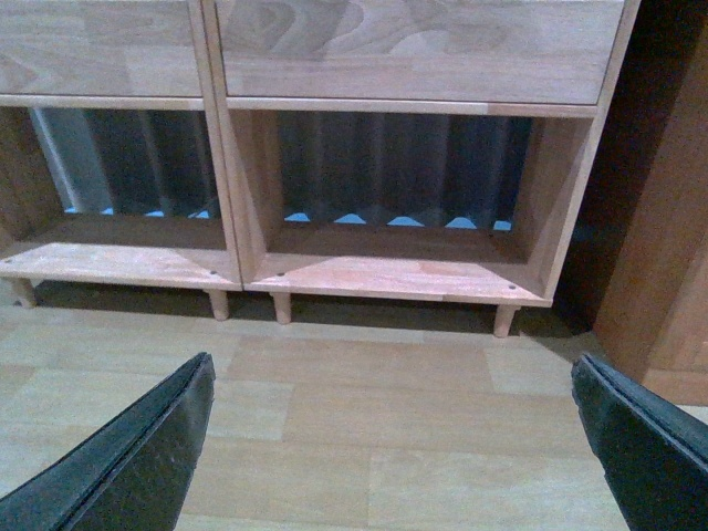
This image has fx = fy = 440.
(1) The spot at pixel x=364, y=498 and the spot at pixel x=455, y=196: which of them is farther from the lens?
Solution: spot at pixel x=455, y=196
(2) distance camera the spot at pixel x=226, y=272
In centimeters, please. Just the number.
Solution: 94.1
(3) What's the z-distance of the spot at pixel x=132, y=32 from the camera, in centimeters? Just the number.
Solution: 64.6
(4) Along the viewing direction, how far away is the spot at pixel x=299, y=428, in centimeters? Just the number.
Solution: 74.4
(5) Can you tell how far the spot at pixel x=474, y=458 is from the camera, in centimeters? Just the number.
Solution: 69.5
